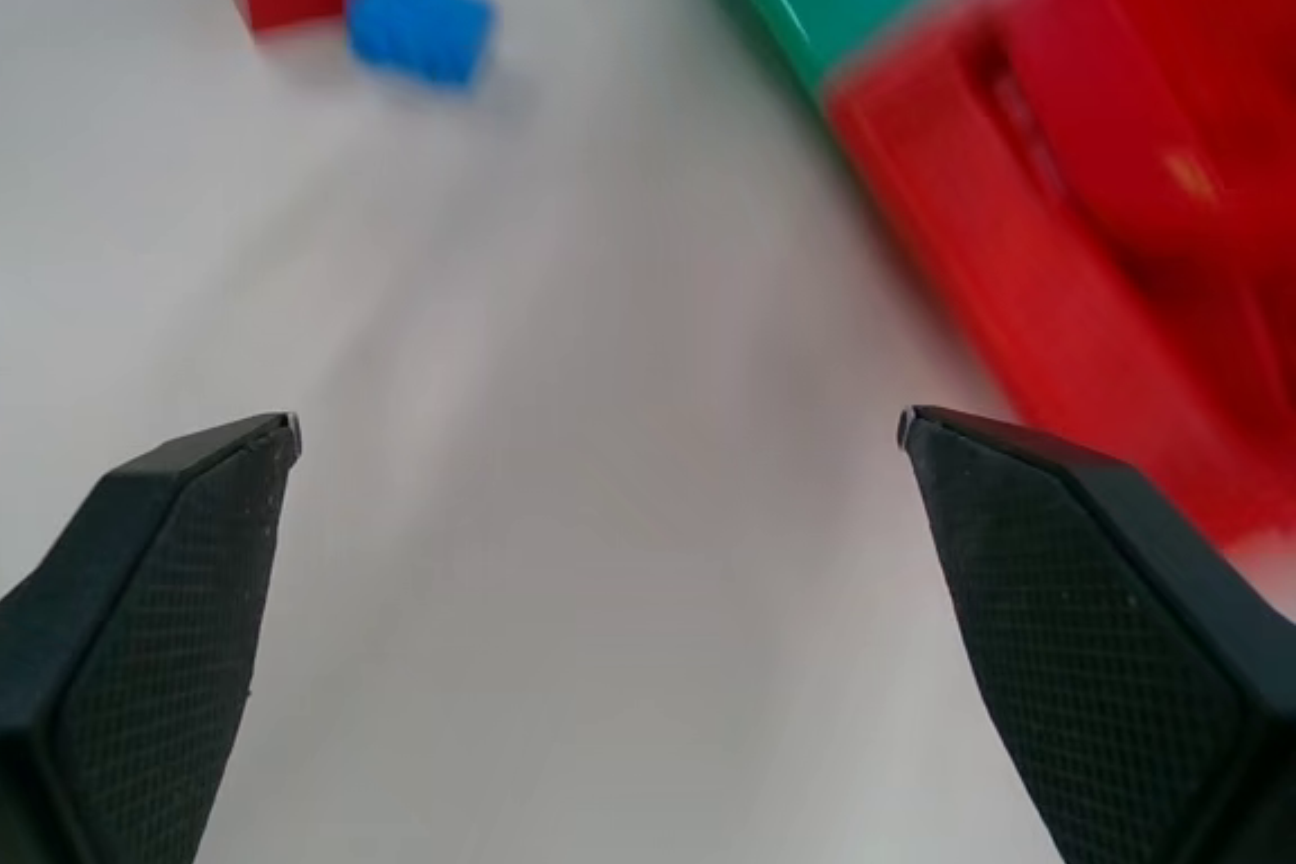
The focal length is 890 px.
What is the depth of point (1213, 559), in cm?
6.5
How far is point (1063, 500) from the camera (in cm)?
7.3
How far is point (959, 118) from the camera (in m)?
0.189
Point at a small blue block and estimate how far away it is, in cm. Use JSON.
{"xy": [419, 25], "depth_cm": 21.5}
